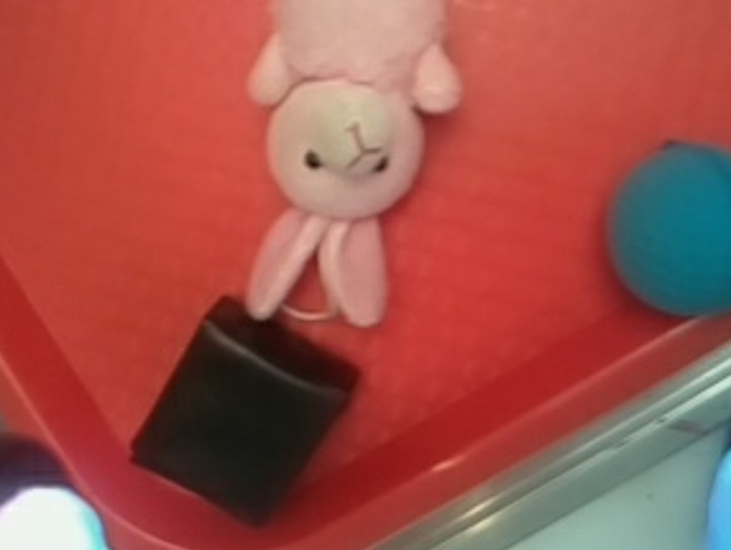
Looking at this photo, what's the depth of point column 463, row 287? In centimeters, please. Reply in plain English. 22.9 centimetres or so.
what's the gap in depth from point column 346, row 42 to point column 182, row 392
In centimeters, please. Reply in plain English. 3.2 centimetres farther.
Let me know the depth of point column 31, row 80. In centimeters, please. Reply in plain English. That's 23.5 centimetres.
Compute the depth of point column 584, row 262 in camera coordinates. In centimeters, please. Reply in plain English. I'd say 22.4 centimetres.
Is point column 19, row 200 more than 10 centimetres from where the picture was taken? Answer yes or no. yes
